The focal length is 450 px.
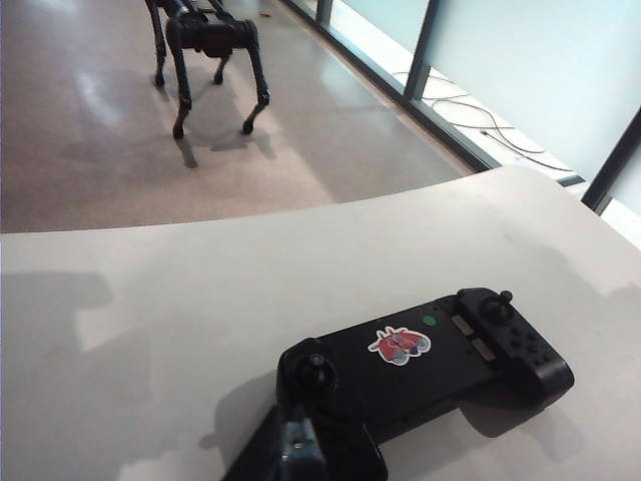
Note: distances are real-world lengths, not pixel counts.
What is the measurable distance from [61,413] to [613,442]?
403 millimetres

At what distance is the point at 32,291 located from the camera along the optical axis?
1.203 feet

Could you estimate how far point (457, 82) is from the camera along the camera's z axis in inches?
80.65

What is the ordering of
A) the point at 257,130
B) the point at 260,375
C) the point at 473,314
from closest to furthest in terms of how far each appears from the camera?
the point at 260,375 < the point at 473,314 < the point at 257,130

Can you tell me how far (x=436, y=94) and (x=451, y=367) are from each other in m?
2.300

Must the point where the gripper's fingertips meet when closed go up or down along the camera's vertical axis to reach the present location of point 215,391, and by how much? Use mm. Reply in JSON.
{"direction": "down", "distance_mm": 71}

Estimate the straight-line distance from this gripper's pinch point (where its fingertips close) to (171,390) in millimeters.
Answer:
262

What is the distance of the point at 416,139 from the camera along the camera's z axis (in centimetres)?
215.5

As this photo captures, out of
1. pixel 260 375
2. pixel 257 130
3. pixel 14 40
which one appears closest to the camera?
pixel 260 375

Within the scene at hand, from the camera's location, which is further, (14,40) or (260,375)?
(14,40)

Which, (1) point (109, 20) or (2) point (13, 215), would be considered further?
(1) point (109, 20)

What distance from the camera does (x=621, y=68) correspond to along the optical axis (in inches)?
55.89

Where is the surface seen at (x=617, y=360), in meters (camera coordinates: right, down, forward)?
(0.263, 0.108, 0.417)

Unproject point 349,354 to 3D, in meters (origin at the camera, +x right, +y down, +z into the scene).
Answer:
(0.015, 0.082, 0.333)

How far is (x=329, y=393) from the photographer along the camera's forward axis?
0.301 meters

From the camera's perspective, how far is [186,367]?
1.120 ft

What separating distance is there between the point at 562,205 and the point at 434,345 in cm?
34.8

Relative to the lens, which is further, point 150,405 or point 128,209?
point 128,209

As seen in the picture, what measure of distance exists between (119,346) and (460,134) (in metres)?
2.032

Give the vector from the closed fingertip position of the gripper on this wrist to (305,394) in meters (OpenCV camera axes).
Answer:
(-0.006, 0.062, 0.203)

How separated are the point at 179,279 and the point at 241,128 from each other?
168.4 cm

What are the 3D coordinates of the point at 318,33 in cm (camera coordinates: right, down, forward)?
(-6.7, -138.1, 302.7)

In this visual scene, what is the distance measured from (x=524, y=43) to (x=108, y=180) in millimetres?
1591

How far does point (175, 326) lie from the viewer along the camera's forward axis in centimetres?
36.6

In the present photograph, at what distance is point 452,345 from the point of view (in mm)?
362

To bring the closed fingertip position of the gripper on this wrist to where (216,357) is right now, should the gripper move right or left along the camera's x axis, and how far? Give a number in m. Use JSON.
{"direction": "left", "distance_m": 0.077}

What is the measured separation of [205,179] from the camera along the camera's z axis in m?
1.670
